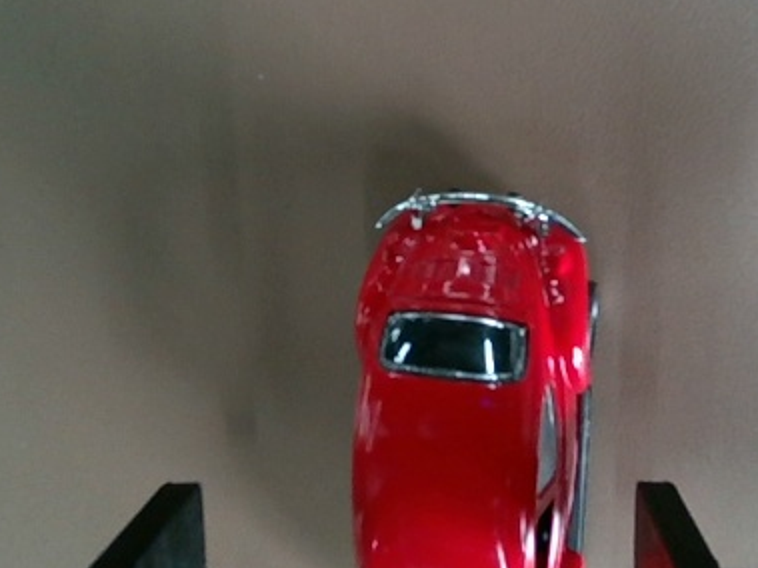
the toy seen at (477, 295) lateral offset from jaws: Right: 0.012 metres
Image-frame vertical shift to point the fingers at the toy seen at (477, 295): Up
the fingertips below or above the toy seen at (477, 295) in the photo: Below
